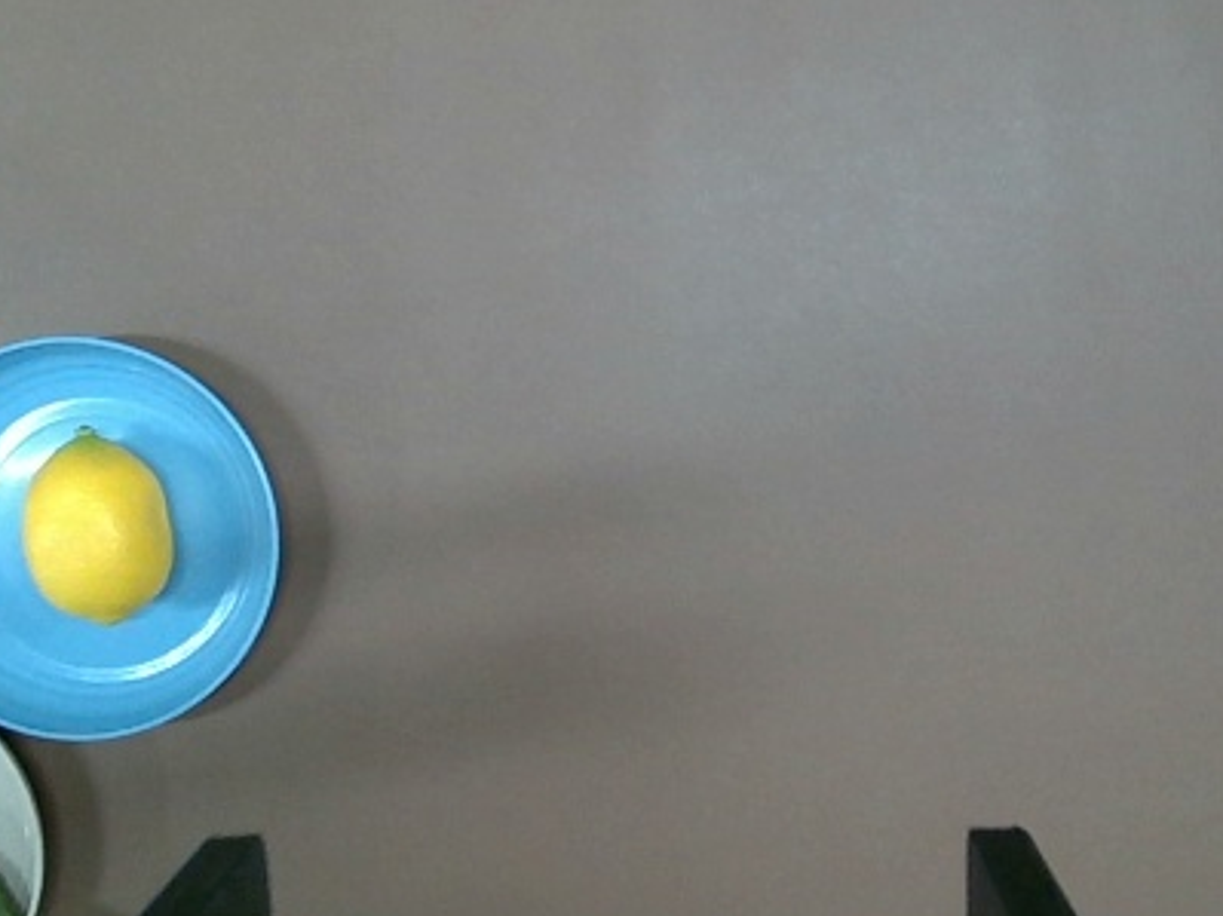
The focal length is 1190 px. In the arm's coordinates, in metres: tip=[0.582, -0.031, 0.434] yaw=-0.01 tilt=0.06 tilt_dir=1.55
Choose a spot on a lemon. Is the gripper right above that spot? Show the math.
Lemon: pixel (99, 531)
Going straight down, the gripper lands at: (670, 488)
Error right in the image ≈ -0.256 m
Error up in the image ≈ -0.010 m
Image right, in the arm's axes = (cos(yaw), sin(yaw)) = (cos(-0.01), sin(-0.01)) = (1.000, -0.010)
Image up, in the arm's axes = (-sin(yaw), cos(yaw)) = (0.010, 1.000)
Move = error right × image right + error up × image up = -0.256 × (1.000, -0.010) + (-0.010) × (0.010, 1.000) = (-0.256, -0.007) m
Target = tip + move = (0.582, -0.031) + (-0.256, -0.007) = (0.326, -0.038) m
Distance to move = √((-0.256)² + (-0.007)²) = 0.256 m
Lined up (within 0.02 m)? 0.256 ≥ 0.02, so no
